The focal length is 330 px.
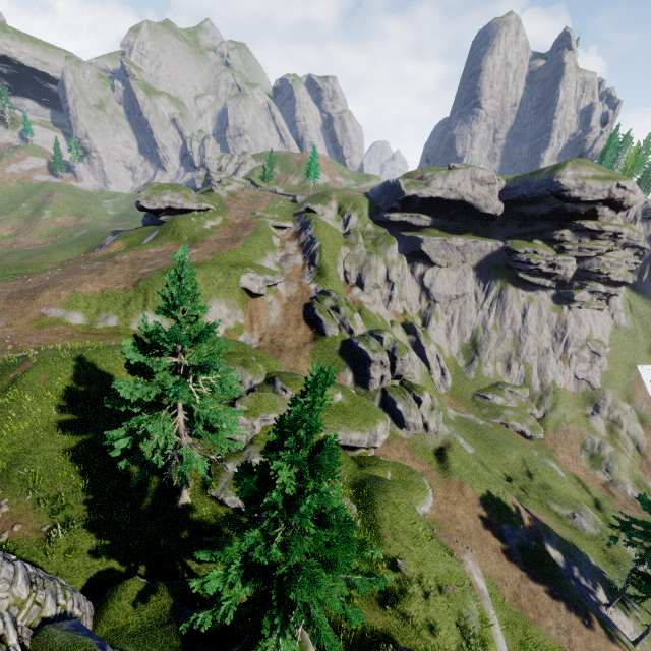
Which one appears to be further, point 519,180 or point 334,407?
point 519,180

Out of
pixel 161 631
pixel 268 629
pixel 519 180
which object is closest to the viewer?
pixel 268 629

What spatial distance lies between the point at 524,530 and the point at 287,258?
44279 mm

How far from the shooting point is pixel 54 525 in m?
13.9

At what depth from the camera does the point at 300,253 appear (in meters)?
54.2

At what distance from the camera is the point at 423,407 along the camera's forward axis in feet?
113

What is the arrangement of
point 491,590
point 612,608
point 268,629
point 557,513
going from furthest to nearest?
1. point 557,513
2. point 612,608
3. point 491,590
4. point 268,629

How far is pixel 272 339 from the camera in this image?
1582 inches

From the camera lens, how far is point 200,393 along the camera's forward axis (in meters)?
15.0

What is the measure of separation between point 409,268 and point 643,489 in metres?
52.6

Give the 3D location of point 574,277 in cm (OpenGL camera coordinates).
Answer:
(5048, 981, -6606)

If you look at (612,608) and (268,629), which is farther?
(612,608)

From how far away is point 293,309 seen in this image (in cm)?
4359

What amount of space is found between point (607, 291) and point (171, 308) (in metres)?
81.0

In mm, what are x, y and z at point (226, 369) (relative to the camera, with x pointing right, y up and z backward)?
(-4849, -2163, -15914)

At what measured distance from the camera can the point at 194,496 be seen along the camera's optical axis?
55.8 ft

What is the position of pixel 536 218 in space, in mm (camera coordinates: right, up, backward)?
(41378, 21038, -63812)

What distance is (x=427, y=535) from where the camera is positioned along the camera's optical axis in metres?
17.5

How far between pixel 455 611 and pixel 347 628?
5347 millimetres

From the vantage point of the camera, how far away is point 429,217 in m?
67.2

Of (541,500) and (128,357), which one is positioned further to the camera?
(541,500)

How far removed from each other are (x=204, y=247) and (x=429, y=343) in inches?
1560

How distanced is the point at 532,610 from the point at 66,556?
30.2m
